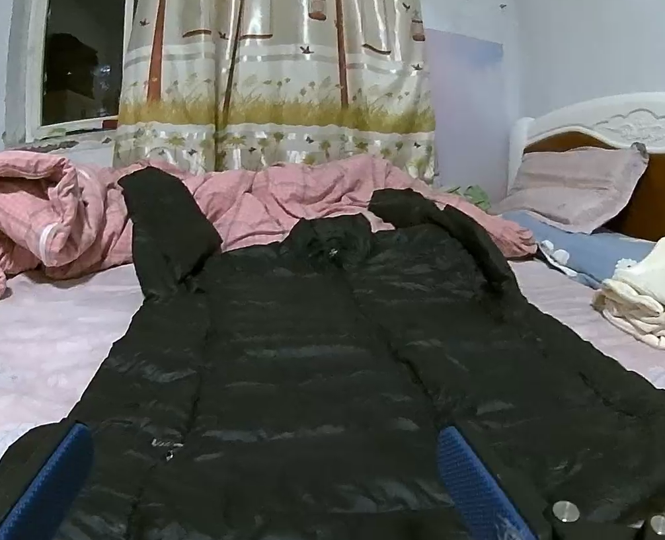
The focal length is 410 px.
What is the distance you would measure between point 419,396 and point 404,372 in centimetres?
4.1

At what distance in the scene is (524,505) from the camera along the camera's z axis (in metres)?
0.07

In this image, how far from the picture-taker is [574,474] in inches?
7.08

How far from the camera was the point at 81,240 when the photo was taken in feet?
1.97

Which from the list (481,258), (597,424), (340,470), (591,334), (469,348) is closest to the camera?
(340,470)

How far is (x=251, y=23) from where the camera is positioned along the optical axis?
1.30 meters

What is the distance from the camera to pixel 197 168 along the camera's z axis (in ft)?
4.40

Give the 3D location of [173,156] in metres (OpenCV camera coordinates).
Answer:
(-0.537, -0.406, 1.299)

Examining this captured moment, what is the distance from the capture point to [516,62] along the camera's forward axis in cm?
159.9

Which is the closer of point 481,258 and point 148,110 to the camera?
point 481,258

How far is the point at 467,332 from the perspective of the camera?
0.45 meters

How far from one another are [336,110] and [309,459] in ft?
4.62

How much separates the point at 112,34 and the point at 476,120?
5.449 feet

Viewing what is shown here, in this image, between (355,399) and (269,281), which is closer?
(355,399)

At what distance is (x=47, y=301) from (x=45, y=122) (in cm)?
148.8

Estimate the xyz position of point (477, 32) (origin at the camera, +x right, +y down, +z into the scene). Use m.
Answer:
(0.700, -1.072, 1.540)

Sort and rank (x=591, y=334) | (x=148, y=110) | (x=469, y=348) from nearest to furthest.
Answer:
(x=469, y=348)
(x=591, y=334)
(x=148, y=110)

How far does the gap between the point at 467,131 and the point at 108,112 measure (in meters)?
1.56

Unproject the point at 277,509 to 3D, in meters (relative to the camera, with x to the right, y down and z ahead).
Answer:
(-0.020, 0.102, 0.150)

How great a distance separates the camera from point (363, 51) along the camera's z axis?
1.40 meters

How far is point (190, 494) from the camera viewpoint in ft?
0.50

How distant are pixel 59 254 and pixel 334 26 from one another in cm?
129.5

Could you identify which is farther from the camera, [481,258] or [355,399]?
[481,258]
